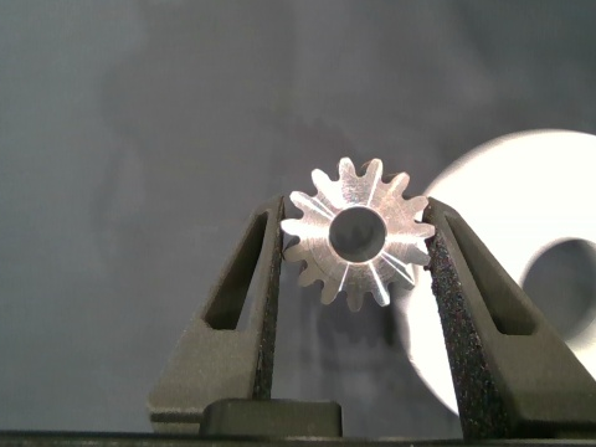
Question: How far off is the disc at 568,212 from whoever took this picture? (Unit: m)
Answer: Roughly 0.163 m

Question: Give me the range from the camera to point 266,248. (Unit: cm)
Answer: Roughly 9.7 cm

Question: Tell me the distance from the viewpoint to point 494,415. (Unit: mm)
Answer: Roughly 68 mm

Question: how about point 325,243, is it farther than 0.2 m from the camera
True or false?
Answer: False

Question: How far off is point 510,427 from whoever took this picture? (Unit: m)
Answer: Roughly 0.063 m

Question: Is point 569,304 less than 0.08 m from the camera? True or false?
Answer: False

